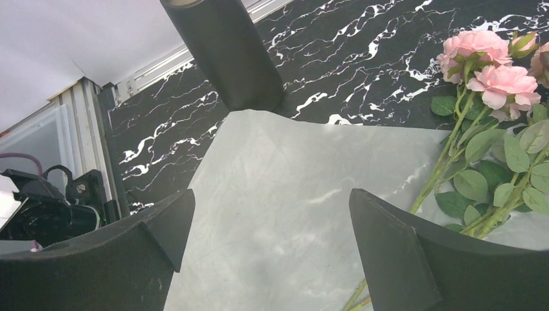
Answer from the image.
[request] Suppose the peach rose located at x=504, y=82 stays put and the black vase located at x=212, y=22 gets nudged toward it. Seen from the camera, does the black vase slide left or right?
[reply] Right.
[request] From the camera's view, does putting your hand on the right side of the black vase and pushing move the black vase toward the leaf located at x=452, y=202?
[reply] No.
